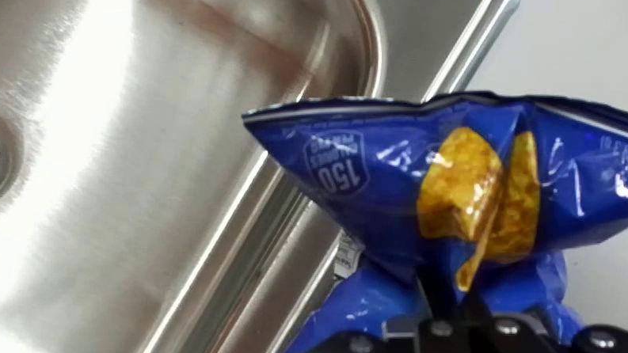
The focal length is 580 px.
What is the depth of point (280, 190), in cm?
32.8
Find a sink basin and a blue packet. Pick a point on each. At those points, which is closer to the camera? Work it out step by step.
Sink basin: pixel (79, 248), depth ≈ 35.3 cm
Blue packet: pixel (470, 180), depth ≈ 13.7 cm
Comparison: 13.7 < 35.3
Closer to the camera: blue packet
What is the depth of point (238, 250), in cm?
33.7
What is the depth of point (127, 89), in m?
0.34
